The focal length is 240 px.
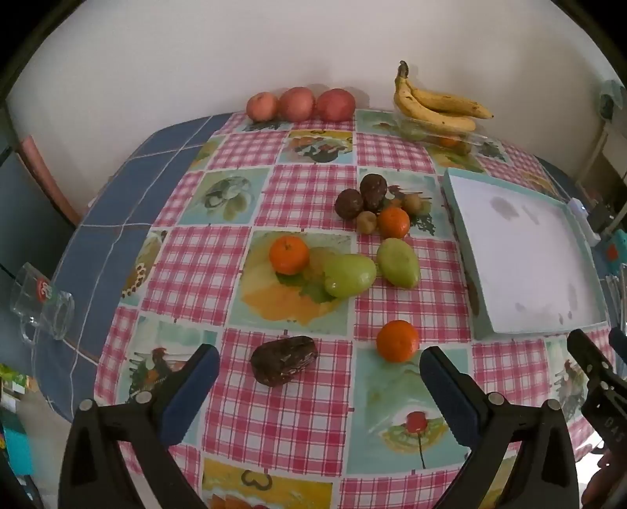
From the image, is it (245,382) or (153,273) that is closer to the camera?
(245,382)

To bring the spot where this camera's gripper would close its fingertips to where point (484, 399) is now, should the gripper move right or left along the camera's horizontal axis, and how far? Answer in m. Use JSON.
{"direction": "right", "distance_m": 0.057}

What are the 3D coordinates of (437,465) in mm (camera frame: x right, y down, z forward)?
(104, 165, 140)

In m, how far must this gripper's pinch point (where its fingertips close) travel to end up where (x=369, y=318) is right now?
0.098

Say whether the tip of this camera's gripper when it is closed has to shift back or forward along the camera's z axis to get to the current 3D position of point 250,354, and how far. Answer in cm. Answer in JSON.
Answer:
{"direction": "forward", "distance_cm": 7.2}

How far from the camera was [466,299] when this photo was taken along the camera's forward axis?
0.219 metres

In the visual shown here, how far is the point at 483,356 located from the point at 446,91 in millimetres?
529

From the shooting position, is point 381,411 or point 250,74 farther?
point 250,74

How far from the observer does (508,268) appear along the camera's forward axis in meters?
0.229

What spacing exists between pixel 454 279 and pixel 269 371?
0.206 metres

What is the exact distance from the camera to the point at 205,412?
6.75 inches

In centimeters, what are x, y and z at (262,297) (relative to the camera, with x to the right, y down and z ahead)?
(-5.4, 2.2, 23.1)

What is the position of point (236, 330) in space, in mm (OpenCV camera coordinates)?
(-76, 52, 214)

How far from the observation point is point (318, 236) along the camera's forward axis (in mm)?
264

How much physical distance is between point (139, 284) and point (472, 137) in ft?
1.829

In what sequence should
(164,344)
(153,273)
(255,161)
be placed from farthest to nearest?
(255,161), (153,273), (164,344)

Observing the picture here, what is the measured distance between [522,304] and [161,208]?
0.513 meters

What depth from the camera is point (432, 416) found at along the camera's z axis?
6.53 inches

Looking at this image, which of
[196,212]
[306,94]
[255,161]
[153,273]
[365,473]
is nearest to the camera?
[365,473]

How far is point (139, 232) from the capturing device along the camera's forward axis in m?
0.286

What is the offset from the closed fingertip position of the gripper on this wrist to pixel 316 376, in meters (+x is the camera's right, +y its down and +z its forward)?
(-0.001, 0.051, 0.060)

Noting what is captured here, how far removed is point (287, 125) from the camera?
1.341 feet

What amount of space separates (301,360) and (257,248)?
0.444 feet

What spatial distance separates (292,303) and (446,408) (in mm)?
172

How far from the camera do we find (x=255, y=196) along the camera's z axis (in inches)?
11.91

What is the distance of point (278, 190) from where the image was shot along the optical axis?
30.5 cm

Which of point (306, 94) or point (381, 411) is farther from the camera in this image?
point (306, 94)
